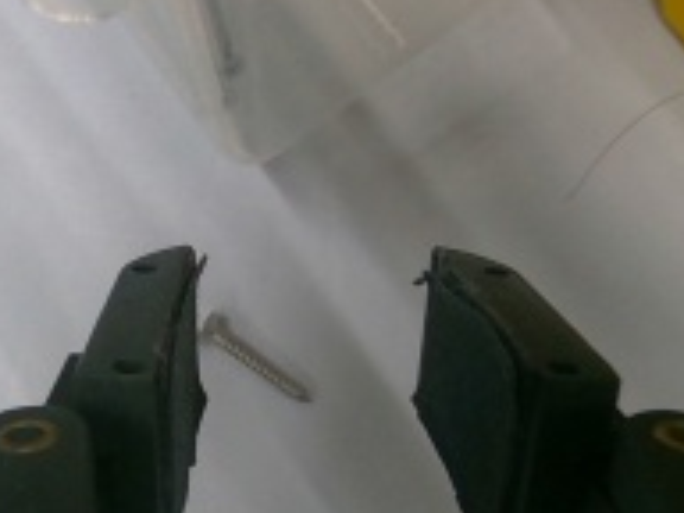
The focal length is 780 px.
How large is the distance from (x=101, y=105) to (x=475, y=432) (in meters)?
0.102

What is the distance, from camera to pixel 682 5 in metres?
0.159

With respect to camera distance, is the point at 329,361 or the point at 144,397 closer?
the point at 144,397

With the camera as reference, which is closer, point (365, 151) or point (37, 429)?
point (37, 429)

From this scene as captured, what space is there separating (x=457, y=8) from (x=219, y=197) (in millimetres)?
62

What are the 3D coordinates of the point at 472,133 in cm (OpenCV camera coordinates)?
(2.5, -2.4, 15.7)

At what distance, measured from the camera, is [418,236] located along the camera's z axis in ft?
0.500

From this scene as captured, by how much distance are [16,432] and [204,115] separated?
97mm

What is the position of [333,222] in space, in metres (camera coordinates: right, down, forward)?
(-0.002, -0.006, 0.151)

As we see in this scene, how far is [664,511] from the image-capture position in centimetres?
6.4

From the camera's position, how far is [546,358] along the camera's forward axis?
0.080m

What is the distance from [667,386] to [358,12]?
0.094 metres

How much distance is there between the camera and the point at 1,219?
145 mm

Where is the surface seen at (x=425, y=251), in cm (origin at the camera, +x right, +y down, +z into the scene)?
(1.6, -0.1, 15.2)

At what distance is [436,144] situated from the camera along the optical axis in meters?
0.156

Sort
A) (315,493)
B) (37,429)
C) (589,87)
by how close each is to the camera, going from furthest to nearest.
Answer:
(589,87) > (315,493) > (37,429)

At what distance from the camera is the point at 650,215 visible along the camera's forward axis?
0.516 ft

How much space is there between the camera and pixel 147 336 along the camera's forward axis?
0.260 ft

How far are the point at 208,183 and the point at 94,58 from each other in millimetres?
35

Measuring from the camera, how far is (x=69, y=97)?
15.1 cm

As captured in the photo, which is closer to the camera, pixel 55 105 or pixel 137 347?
pixel 137 347

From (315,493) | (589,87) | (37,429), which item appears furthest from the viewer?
(589,87)

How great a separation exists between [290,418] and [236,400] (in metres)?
0.010
